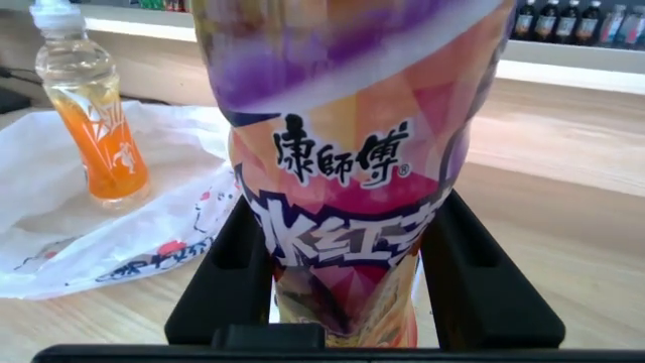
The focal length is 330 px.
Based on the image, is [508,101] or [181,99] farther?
[181,99]

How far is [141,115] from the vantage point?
0.424 metres

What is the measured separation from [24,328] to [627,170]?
0.657 m

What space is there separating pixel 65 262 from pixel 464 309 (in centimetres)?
29.8

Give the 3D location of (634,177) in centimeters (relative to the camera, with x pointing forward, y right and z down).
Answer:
(41.3, 40.3, -0.9)

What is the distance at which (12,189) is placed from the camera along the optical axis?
31.9 centimetres

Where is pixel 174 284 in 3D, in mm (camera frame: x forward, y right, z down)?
(293, -131, 91)

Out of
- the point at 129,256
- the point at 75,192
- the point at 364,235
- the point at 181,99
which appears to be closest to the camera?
the point at 364,235

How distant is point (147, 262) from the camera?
284 mm

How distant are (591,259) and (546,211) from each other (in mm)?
78

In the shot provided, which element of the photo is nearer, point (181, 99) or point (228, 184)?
point (228, 184)

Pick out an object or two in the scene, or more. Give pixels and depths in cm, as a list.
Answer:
- orange bottle (96,111): 32.2 cm
- bag (120,232): 28.1 cm

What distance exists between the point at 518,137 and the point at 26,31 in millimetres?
1025

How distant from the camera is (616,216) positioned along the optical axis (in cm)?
38.8

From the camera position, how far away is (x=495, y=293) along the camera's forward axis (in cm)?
7.3

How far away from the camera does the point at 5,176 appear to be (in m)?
0.314

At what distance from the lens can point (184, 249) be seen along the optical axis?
0.299 meters

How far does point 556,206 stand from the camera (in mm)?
407
